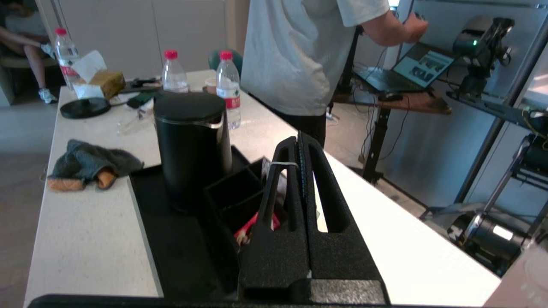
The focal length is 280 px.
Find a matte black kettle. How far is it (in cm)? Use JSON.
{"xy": [189, 112], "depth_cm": 42.8}
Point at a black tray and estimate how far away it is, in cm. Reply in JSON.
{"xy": [195, 255], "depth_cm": 42.5}
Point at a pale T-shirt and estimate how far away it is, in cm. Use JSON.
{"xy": [301, 30], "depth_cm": 88.7}
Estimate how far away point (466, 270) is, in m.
0.41
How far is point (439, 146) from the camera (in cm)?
142.1
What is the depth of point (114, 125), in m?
0.79
